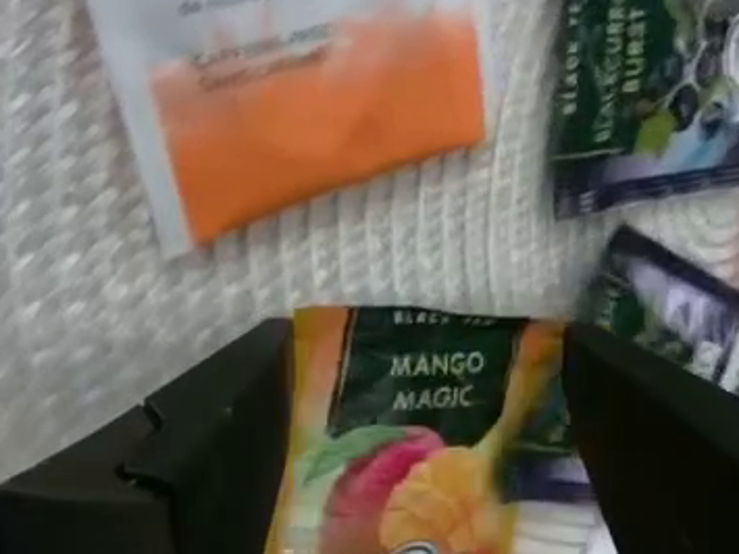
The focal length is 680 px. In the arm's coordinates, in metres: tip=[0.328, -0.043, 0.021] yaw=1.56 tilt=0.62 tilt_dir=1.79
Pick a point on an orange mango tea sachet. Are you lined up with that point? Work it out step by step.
Orange mango tea sachet: pixel (409, 465)
Spot straight below the gripper: (403, 337)
Gap right in the picture ~ 0.002 m
Gap up in the picture ~ -0.026 m
Picture right, in the arm's axes = (cos(yaw), sin(yaw)) = (cos(1.56), sin(1.56)) = (0.011, 1.000)
Picture up, in the arm's axes = (-sin(yaw), cos(yaw)) = (-1.000, 0.011)
Move = gap right * picture right + gap up * picture up = 0.002 * (0.011, 1.000) + (-0.026) * (-1.000, 0.011) = (0.026, 0.002) m
New position = tip + move = (0.328, -0.043) + (0.026, 0.002) = (0.354, -0.041) m
Length of the move = sqrt(0.026**2 + 0.002**2) = 0.026 m
Lined up (within 0.02 m)? 0.026 >= 0.02, so no
